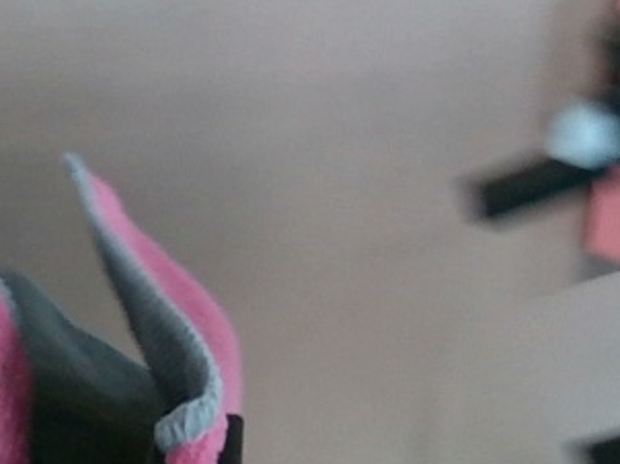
distance from camera to point [532, 325] = 93.1cm
point [596, 454] distance from viewpoint = 36.6cm
depth at point [616, 323] = 106.7cm
closest between point [354, 175] and point [115, 33] = Point [115, 33]
point [111, 384] depth value = 19.3cm
camera range to point [212, 452] = 14.2cm
real distance point [212, 452] to point [115, 33] = 42.1cm
